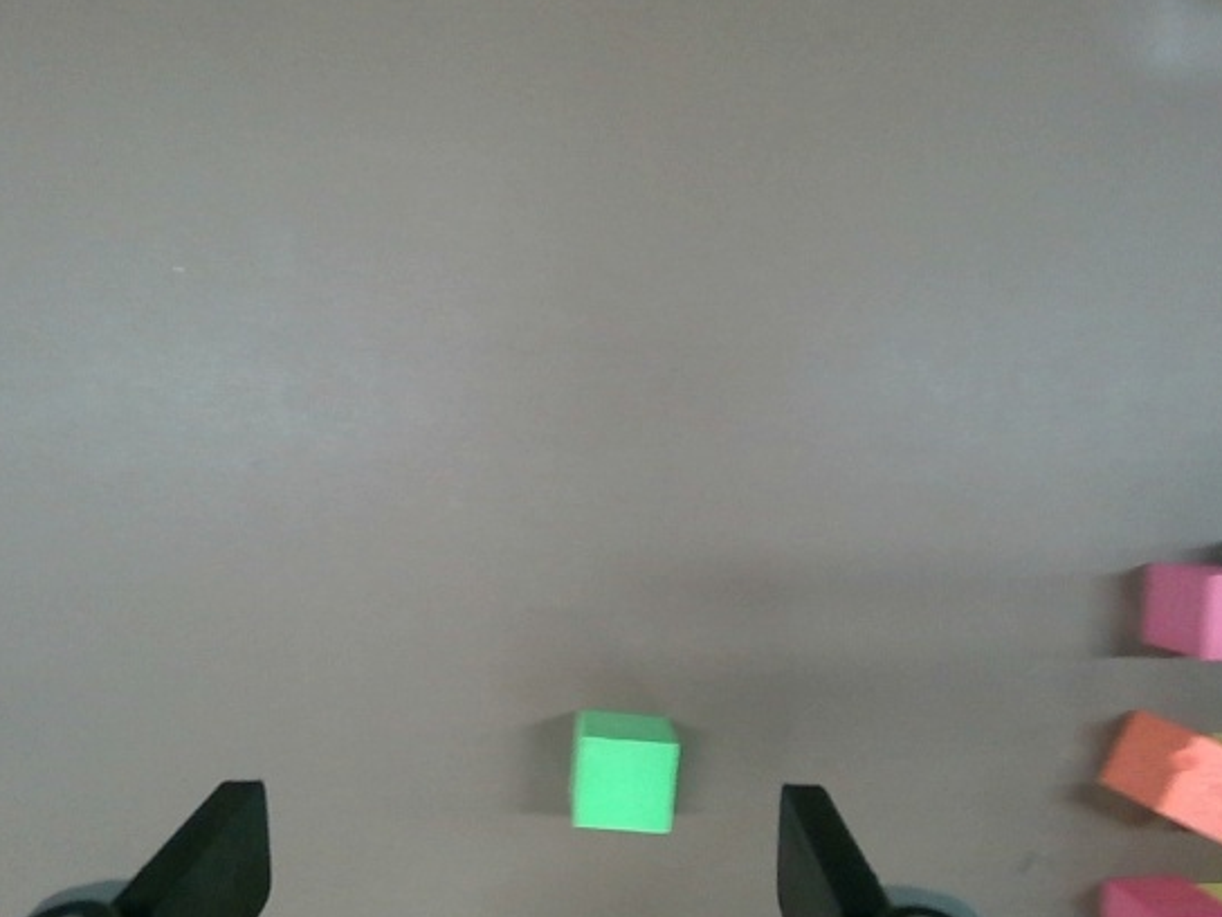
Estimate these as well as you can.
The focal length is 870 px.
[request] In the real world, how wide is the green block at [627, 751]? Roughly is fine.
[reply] 0.07 m
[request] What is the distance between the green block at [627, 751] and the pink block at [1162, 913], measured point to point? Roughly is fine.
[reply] 0.40 m
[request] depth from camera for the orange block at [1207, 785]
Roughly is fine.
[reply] 0.59 m
